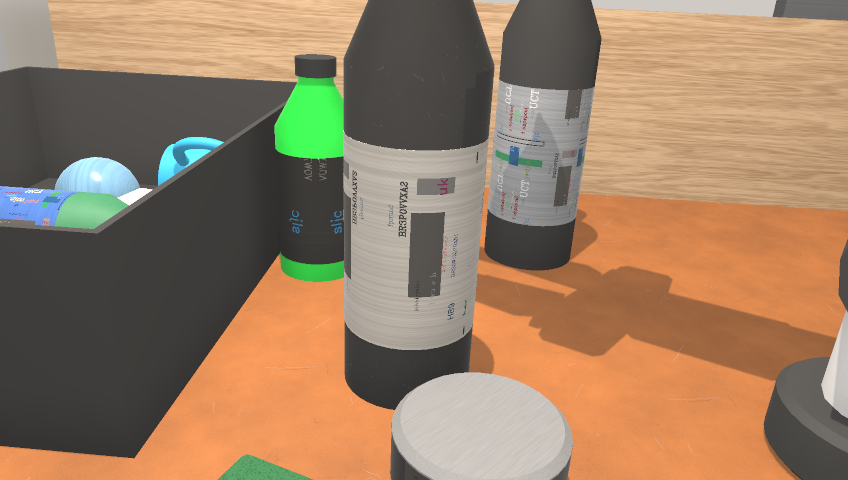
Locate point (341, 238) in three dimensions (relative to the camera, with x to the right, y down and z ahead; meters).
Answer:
(-0.064, -0.001, 0.499)

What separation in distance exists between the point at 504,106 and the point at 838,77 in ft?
2.01

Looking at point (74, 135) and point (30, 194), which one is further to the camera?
point (74, 135)

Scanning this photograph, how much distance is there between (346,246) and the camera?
0.35 meters

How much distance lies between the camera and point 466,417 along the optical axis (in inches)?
11.99

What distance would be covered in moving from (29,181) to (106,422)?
1.521 feet

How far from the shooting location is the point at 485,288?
19.99 inches

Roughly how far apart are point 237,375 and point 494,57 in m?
0.63

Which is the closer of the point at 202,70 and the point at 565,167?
the point at 565,167

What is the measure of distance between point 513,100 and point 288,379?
10.60 inches

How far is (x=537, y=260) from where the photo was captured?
539 millimetres

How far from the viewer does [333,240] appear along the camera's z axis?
49.6 centimetres

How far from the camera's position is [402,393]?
1.175 feet

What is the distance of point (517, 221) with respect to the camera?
530 mm

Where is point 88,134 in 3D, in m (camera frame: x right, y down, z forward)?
(-0.351, -0.110, 0.676)

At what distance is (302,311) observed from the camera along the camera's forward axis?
1.513ft

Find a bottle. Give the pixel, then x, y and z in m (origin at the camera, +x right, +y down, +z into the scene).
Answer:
[311,173], at (-0.082, -0.048, 0.471)

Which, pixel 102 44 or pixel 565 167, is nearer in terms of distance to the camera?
pixel 565 167
